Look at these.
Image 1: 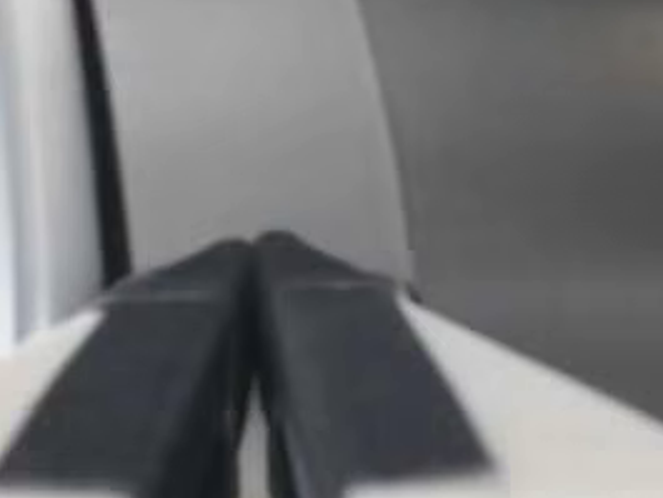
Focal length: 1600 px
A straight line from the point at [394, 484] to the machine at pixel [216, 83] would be 88 mm long.
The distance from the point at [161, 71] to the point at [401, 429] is 80 mm.
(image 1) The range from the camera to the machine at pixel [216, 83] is 151 mm.
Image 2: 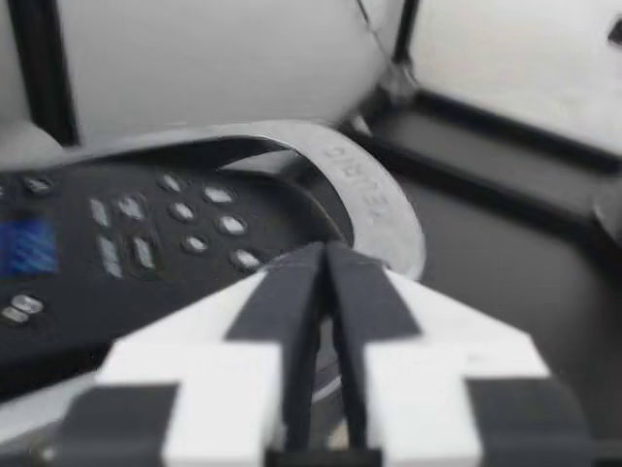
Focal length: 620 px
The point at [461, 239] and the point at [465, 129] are 200 mm apart.
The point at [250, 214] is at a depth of 196 mm.
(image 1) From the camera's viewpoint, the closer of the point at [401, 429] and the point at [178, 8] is the point at [401, 429].
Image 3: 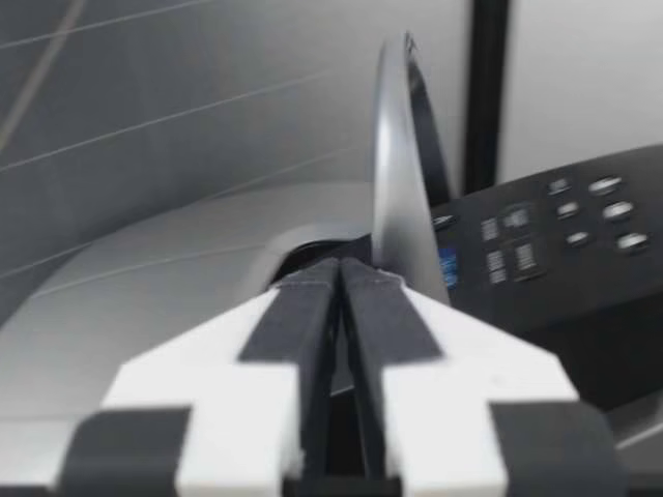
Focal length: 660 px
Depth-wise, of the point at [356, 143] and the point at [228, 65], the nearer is the point at [228, 65].
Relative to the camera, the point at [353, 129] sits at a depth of 389 mm.
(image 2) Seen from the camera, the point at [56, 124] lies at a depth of 376 mm.
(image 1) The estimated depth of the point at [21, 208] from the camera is 140 mm.
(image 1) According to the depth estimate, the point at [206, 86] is 151 mm from the camera.
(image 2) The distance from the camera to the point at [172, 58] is 462 mm.
